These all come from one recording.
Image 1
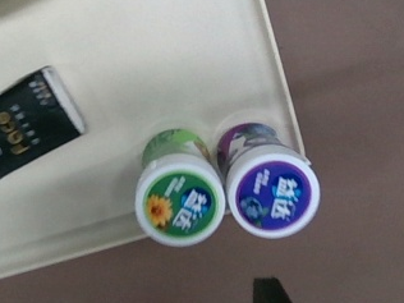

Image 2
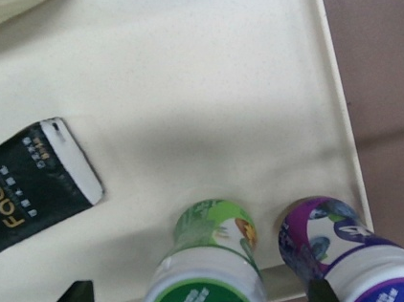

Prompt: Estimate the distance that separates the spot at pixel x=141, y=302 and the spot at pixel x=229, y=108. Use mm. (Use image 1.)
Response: About 182 mm.

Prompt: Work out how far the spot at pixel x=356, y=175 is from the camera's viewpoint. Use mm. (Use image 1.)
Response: Roughly 403 mm.

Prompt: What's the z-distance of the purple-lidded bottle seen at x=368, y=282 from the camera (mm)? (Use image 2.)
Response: Its depth is about 128 mm.

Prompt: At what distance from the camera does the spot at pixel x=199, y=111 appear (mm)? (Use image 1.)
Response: It's 376 mm away.

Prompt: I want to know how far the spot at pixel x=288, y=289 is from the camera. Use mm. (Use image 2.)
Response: Around 229 mm.

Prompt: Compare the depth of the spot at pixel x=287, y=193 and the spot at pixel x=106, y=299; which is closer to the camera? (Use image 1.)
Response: The spot at pixel x=287, y=193 is closest.

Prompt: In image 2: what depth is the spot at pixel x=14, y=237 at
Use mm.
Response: The depth is 216 mm.

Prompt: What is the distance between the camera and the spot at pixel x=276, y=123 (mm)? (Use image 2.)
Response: Depth: 214 mm.

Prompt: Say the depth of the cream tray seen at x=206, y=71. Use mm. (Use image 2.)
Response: Somewhere near 212 mm.

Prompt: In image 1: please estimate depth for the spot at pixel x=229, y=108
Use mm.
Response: The camera is 377 mm from the spot at pixel x=229, y=108.

